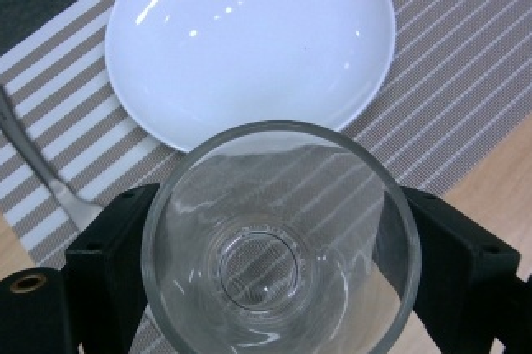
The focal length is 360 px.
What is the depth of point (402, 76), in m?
0.246
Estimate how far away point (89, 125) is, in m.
0.259
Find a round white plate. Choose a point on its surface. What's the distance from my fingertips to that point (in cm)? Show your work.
Where the fingertips would meet: at (273, 218), depth ≈ 11.2 cm
Round white plate: at (221, 65), depth ≈ 25.8 cm
Forward = object depth − fingertip depth = 25.8 − 11.2 = 14.6 cm
Right of the fingertips ≈ -2.3 cm
Down from the fingertips ≈ -10.2 cm
Distance = √(forward² + right² + down²) = √(14.6² + (-2.3)² + (-10.2)²) = 18.0 cm
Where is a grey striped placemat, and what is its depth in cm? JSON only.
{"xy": [488, 53], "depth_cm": 24.5}
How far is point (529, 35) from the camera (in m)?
0.246
